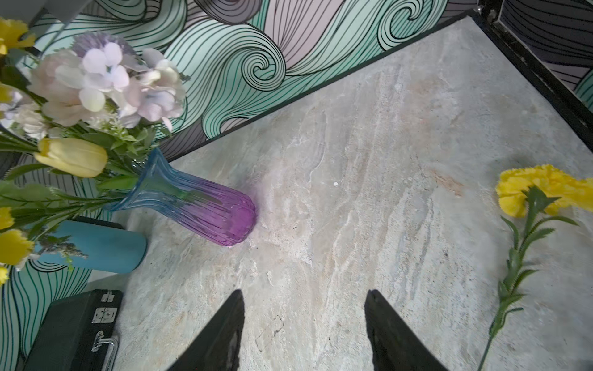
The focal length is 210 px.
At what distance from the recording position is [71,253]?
0.27 metres

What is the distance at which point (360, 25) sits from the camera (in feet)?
1.49

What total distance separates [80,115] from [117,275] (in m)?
0.57

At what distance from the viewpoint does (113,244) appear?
501 mm

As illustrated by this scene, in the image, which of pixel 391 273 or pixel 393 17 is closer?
pixel 391 273

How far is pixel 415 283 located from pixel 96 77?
412mm

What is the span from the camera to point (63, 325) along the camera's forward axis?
0.47m

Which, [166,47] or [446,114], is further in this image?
[166,47]

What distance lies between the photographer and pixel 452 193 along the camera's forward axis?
1.003ft

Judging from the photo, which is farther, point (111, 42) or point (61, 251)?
point (61, 251)

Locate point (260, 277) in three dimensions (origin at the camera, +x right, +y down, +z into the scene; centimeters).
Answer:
(-7.6, 16.1, 38.4)

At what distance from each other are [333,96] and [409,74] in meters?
0.16

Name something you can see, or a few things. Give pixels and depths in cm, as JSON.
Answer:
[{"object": "pale yellow tulip", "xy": [72, 157], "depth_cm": 18.5}]

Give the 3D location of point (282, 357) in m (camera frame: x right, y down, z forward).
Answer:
(-0.029, 0.244, 0.312)

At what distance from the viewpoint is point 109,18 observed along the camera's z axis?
414mm

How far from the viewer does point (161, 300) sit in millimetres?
466

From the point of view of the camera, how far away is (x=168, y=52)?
47.5 centimetres

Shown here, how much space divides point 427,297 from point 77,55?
451 millimetres
